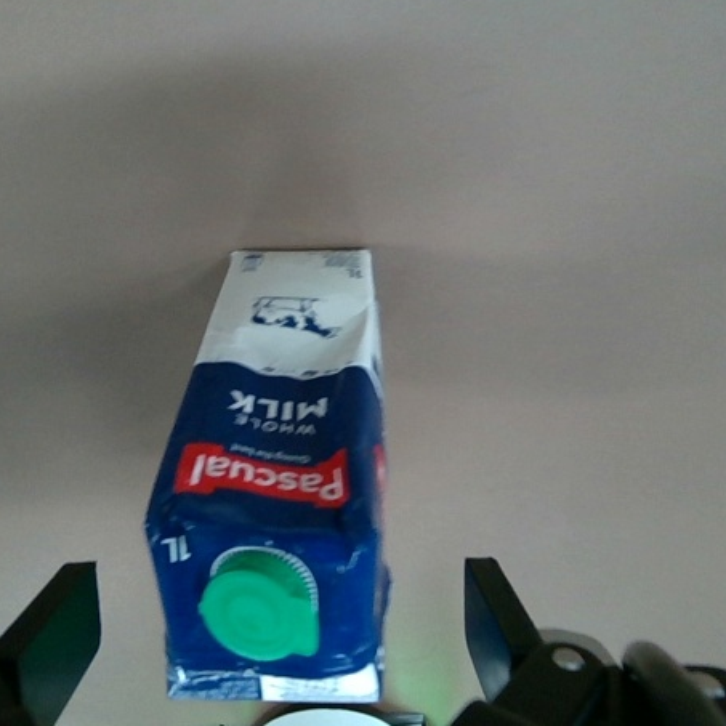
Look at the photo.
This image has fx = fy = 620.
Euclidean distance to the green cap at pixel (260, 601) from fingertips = 14mm
